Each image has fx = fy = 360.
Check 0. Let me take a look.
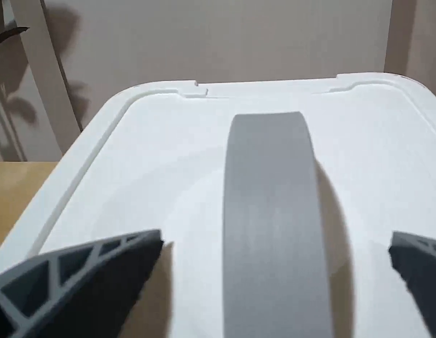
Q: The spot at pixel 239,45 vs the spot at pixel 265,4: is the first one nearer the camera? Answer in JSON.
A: {"answer": false}
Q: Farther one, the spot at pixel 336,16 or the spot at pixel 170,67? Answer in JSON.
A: {"answer": "spot at pixel 170,67"}
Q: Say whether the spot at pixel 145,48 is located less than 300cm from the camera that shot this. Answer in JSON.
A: {"answer": true}
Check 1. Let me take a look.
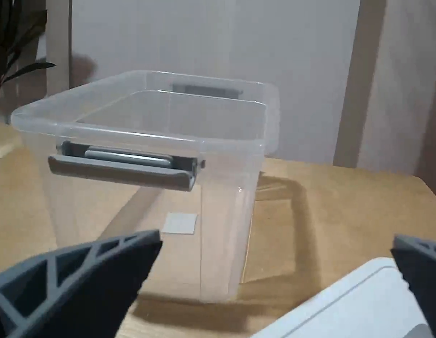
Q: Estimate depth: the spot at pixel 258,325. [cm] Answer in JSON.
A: {"answer_cm": 31}
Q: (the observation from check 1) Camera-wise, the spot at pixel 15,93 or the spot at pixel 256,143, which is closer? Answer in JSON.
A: {"answer": "spot at pixel 256,143"}
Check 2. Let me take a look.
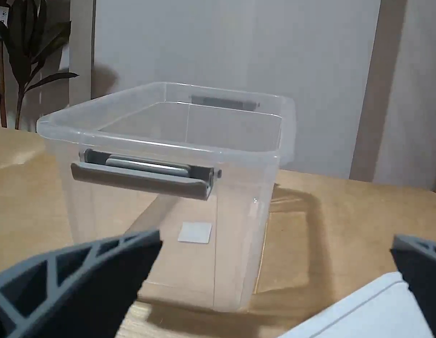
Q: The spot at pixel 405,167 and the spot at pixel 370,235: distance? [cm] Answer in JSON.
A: {"answer_cm": 136}
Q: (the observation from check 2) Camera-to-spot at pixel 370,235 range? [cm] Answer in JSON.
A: {"answer_cm": 46}
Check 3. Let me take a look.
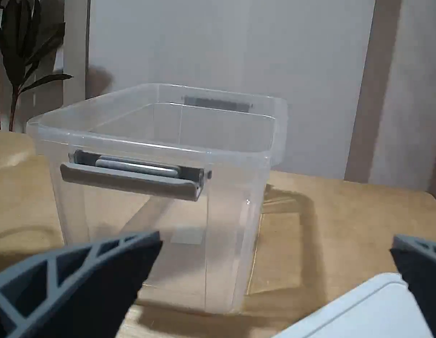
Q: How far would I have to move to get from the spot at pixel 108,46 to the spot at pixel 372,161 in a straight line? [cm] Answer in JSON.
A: {"answer_cm": 141}
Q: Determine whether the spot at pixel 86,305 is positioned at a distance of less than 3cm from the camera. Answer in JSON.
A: {"answer": false}
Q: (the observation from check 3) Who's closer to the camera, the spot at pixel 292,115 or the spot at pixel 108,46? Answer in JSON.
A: {"answer": "spot at pixel 292,115"}
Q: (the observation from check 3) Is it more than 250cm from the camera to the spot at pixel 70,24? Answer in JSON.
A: {"answer": false}
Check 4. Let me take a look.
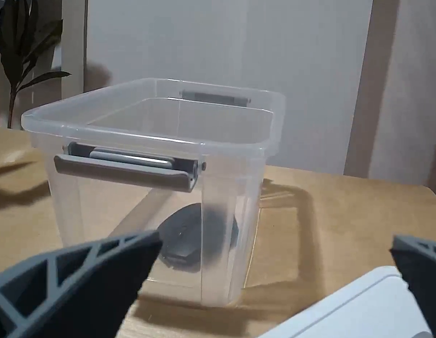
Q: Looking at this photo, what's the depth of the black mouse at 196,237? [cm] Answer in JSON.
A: {"answer_cm": 28}
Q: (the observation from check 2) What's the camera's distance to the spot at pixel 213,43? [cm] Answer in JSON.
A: {"answer_cm": 160}
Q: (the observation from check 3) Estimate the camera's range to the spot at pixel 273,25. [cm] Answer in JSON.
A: {"answer_cm": 136}
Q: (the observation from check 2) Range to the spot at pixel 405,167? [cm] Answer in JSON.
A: {"answer_cm": 162}
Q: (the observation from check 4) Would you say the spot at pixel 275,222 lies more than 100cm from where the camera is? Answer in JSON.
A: {"answer": false}
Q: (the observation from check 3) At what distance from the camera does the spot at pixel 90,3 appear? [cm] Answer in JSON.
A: {"answer_cm": 167}
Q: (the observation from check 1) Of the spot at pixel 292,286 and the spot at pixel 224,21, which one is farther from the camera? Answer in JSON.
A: {"answer": "spot at pixel 224,21"}
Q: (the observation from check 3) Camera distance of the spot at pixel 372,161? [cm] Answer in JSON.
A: {"answer_cm": 165}
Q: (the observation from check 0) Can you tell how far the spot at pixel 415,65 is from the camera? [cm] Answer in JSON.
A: {"answer_cm": 132}
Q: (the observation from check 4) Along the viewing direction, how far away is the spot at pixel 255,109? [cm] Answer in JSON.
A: {"answer_cm": 48}
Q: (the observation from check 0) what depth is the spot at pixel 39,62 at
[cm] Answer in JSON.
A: {"answer_cm": 137}
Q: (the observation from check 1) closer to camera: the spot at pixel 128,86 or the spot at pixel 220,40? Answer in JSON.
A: {"answer": "spot at pixel 128,86"}
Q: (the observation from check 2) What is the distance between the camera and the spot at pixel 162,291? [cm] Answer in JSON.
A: {"answer_cm": 33}
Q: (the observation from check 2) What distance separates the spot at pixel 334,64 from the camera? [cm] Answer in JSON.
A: {"answer_cm": 135}
